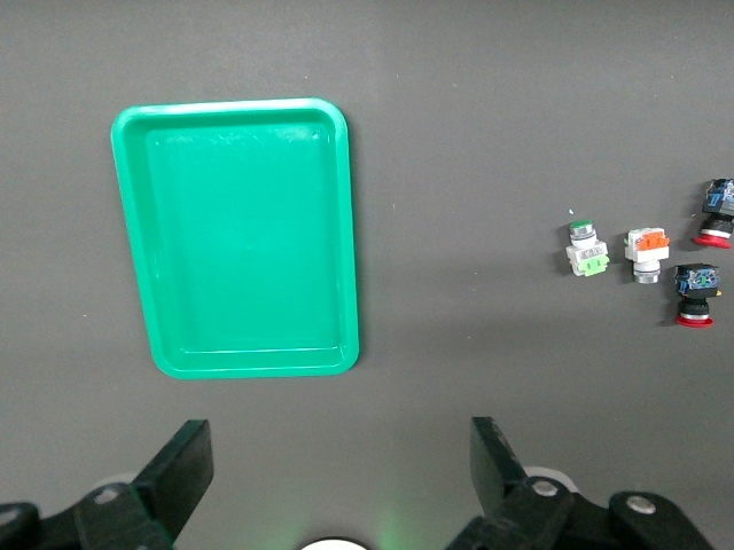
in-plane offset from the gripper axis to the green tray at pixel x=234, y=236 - left: 16cm and up: 8cm
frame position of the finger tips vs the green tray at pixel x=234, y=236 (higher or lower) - lower
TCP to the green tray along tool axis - 39cm
